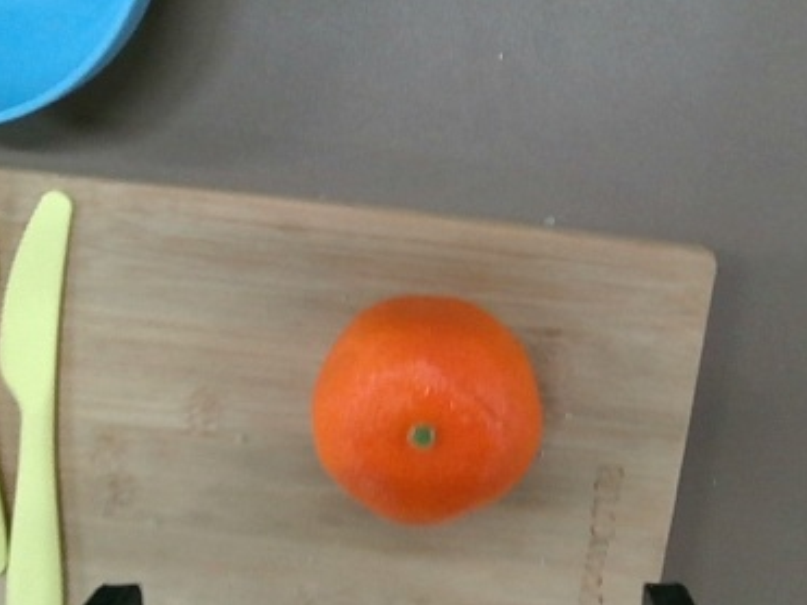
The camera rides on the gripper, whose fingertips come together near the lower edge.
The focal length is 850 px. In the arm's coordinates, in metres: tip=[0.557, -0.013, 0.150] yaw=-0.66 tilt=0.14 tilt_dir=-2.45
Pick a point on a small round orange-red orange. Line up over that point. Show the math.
Small round orange-red orange: pixel (425, 410)
Going straight down, the gripper lands at: (422, 423)
Offset right in the image ≈ 0.001 m
Offset up in the image ≈ 0.004 m
Image right, in the arm's axes = (cos(yaw), sin(yaw)) = (cos(-0.66), sin(-0.66)) = (0.790, -0.613)
Image up, in the arm's axes = (-sin(yaw), cos(yaw)) = (0.613, 0.790)
Move = offset right × image right + offset up × image up = 0.001 × (0.790, -0.613) + 0.004 × (0.613, 0.790) = (0.003, 0.003) m
New position = tip + move = (0.557, -0.013) + (0.003, 0.003) = (0.560, -0.010) m
Distance to move = √(0.003² + 0.003²) = 0.004 m
Lined up before the move (within 0.02 m)? 0.004 < 0.02, so yes
